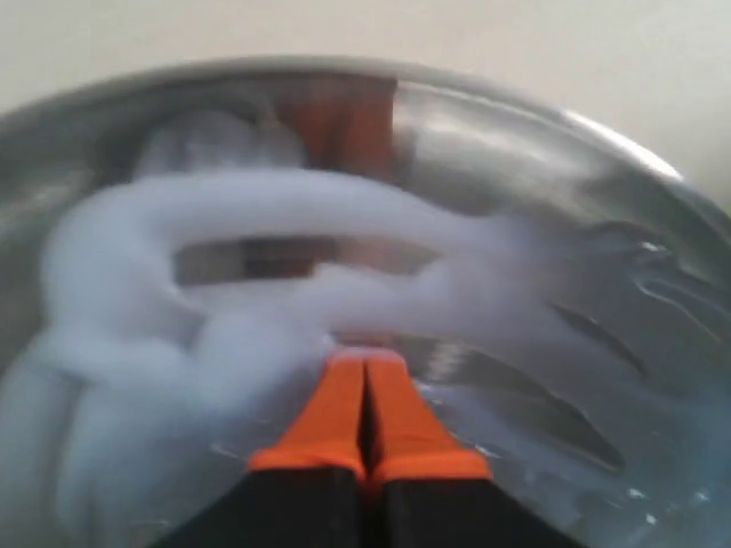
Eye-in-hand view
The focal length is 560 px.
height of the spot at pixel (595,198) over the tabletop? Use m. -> About 0.00 meters.
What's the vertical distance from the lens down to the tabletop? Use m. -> About 0.11 meters.
